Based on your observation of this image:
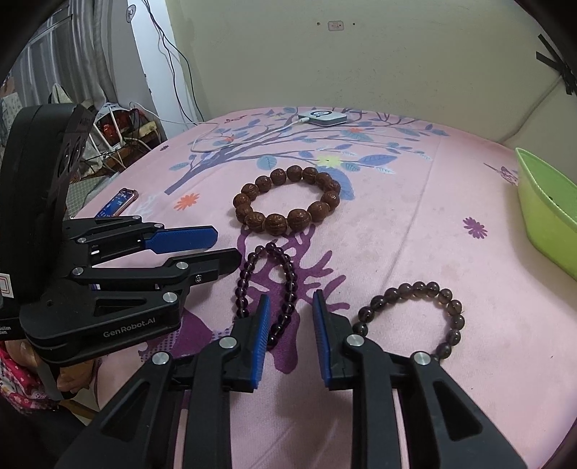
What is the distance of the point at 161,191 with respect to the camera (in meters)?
0.271

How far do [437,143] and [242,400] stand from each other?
402 millimetres

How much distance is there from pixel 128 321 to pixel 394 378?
0.341ft

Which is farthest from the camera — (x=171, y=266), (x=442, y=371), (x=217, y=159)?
(x=217, y=159)

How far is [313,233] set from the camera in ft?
0.539

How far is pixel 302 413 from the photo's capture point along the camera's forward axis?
0.084 metres

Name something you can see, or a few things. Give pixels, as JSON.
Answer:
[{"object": "purple bracelet", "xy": [289, 267]}, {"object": "smoky bracelet", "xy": [451, 307]}]

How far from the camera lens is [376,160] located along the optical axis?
23.2cm

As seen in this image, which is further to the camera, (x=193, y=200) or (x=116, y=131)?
(x=116, y=131)

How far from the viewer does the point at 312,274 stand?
0.139m

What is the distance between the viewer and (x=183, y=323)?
0.130 m

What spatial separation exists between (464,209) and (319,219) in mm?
141

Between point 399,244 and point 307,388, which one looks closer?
point 307,388

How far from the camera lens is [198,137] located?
438 mm

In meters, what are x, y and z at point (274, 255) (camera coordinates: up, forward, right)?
(-0.007, 0.151, -0.011)

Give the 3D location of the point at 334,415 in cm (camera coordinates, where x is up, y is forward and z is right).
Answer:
(-8.0, 8.1, 2.1)

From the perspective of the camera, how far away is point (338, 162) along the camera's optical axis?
0.779 ft

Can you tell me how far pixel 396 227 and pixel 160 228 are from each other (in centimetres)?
17.7
